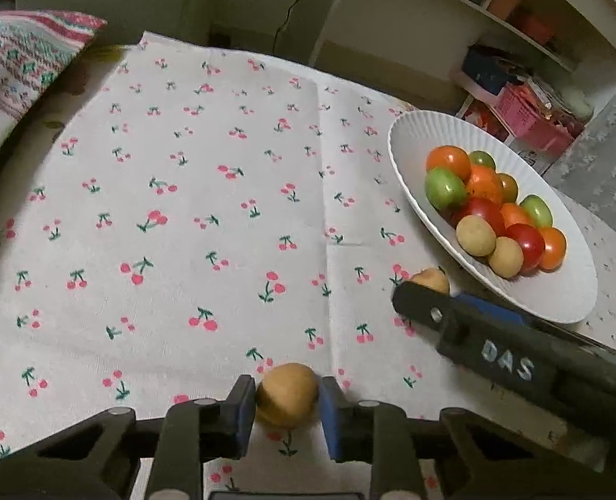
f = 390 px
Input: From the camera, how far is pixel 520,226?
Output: I'd estimate 25 centimetres.
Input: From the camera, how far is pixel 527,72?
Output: I'd estimate 107 centimetres.
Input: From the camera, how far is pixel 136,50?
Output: I'd estimate 30 centimetres.
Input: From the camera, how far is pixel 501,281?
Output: I'd estimate 23 centimetres.
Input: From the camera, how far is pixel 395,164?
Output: I'd estimate 23 centimetres.
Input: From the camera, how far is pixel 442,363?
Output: I'd estimate 21 centimetres.
